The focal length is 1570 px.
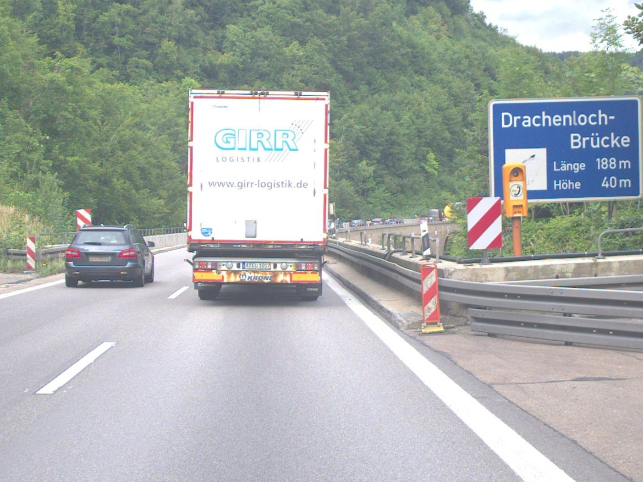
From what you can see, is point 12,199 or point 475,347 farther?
point 12,199

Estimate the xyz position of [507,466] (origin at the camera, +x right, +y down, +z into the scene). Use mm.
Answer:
(1171, 1411, 9901)

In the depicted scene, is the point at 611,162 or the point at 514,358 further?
the point at 611,162

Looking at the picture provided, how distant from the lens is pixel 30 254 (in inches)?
1930

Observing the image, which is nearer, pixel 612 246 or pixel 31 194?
pixel 612 246

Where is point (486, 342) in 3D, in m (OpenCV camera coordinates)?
(2.11, 1.29, 20.24)

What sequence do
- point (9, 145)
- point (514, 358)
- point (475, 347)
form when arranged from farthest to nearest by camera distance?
point (9, 145) > point (475, 347) > point (514, 358)

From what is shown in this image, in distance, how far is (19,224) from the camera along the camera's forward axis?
5588 cm

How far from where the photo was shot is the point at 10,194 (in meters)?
61.6

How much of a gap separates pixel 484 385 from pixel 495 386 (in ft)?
0.34

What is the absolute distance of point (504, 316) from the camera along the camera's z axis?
2083 cm

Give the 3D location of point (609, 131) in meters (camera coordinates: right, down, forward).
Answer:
(5.58, -2.11, 30.52)

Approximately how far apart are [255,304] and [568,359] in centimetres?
1125

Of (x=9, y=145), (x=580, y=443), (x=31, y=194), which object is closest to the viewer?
(x=580, y=443)

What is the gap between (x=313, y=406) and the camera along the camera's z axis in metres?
13.1

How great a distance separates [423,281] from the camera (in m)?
27.3

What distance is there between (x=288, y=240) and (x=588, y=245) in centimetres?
533

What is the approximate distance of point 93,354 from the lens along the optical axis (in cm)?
1777

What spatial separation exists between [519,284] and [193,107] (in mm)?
9037

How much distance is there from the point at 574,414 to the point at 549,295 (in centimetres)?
720

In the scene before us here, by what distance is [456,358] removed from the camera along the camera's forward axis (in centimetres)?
1788

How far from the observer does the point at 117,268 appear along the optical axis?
3541cm

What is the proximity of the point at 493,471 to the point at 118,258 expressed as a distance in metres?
26.3
